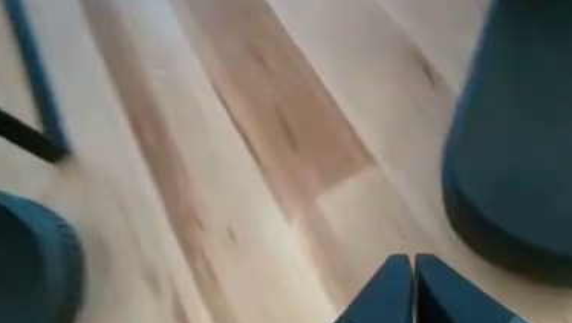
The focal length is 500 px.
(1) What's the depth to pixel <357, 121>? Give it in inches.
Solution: 8.5
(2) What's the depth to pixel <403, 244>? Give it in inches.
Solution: 7.3
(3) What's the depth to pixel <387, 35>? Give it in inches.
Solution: 9.1
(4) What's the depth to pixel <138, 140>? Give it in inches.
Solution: 9.9
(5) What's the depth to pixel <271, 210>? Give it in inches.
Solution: 8.3
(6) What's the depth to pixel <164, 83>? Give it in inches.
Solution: 10.3
